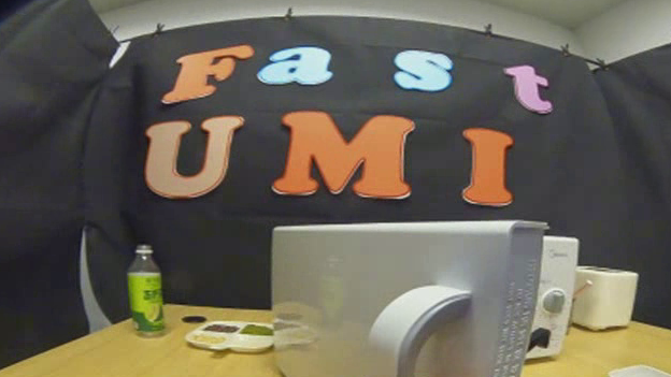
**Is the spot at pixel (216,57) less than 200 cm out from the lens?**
Yes.

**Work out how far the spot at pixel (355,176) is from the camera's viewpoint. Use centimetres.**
Around 91.8 cm.

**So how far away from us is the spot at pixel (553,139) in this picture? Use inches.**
The spot at pixel (553,139) sits about 33.5 in away.

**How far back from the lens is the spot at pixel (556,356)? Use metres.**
Roughly 0.358 m.

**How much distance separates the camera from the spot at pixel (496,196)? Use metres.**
Looks like 0.832 m.

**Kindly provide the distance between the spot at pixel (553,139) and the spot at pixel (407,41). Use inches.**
Around 22.9 in.

